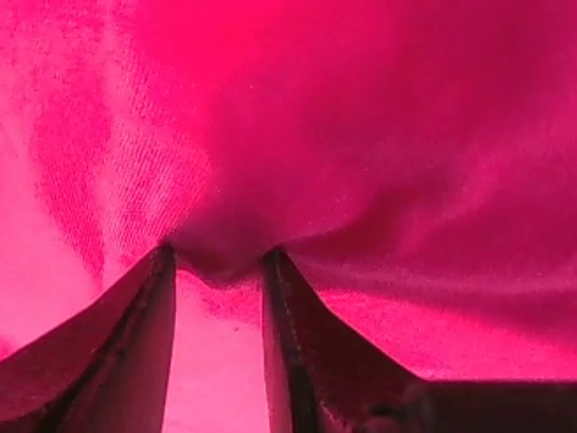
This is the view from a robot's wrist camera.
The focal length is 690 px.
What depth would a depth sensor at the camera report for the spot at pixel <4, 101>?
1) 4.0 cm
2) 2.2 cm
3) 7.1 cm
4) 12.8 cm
4)
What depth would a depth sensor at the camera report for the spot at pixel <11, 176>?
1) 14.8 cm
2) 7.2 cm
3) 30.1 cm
1)
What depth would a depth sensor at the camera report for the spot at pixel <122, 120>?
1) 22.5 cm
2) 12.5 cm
2)
